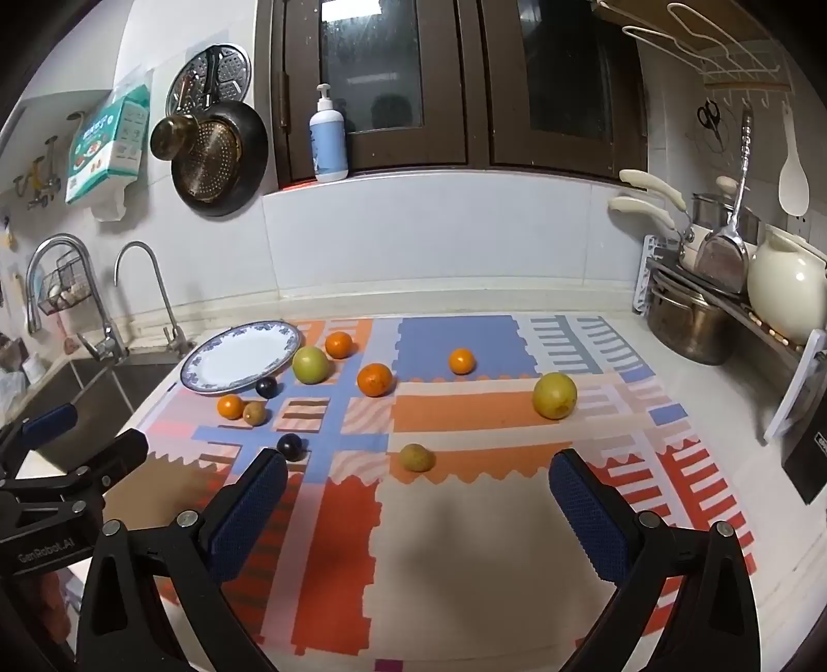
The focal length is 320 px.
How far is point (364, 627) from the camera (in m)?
0.153
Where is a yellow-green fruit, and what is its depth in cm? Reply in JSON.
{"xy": [555, 391], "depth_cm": 30.2}
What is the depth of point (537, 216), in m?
0.481
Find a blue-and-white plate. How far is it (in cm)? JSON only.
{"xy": [245, 353], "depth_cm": 47.4}
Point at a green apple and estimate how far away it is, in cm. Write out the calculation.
Position in the image: (311, 365)
Edge pixels: (311, 346), (311, 384)
Size in the image = 384 − 346 = 38 px
Real size ≈ 4.8 cm
Depth = focal length × real size / size in the image = 320 × 4.8 / 38 = 40.4 cm
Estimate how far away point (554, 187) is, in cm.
45.1
